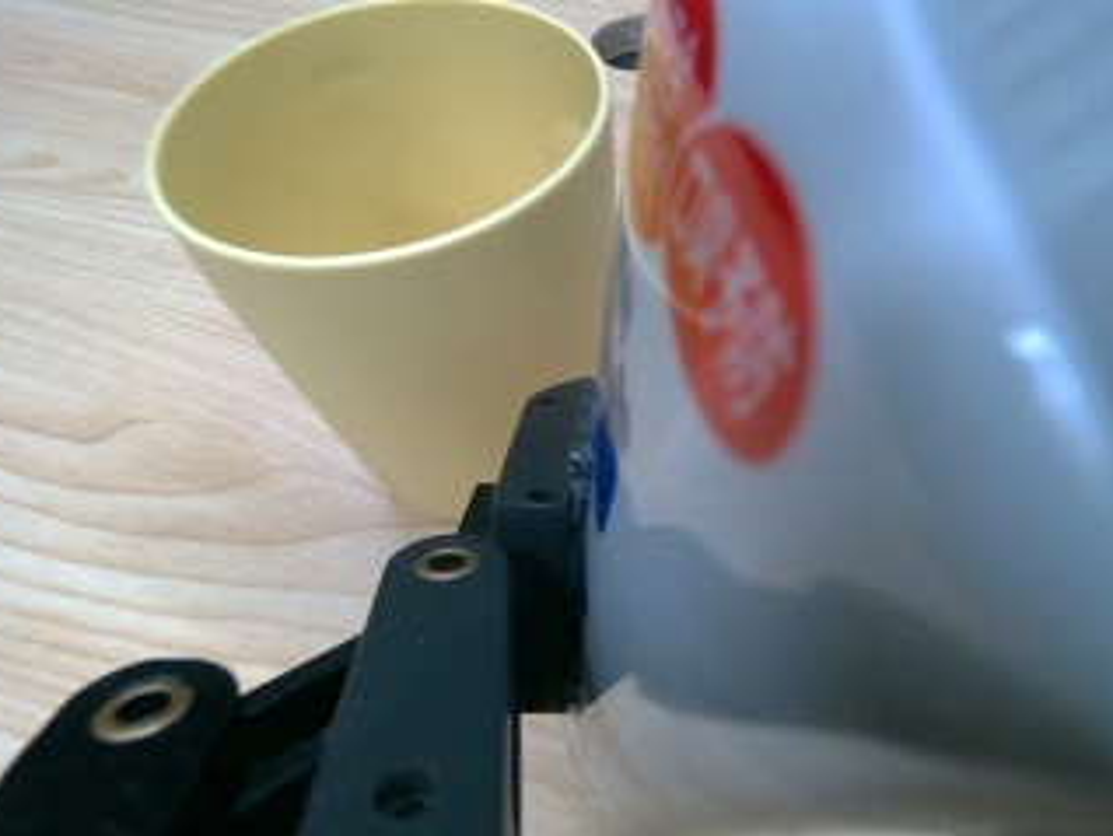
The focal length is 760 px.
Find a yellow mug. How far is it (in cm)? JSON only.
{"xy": [379, 176], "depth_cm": 19.0}
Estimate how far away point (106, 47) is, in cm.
36.7
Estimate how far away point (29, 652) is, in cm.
19.0
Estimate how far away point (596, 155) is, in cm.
13.3
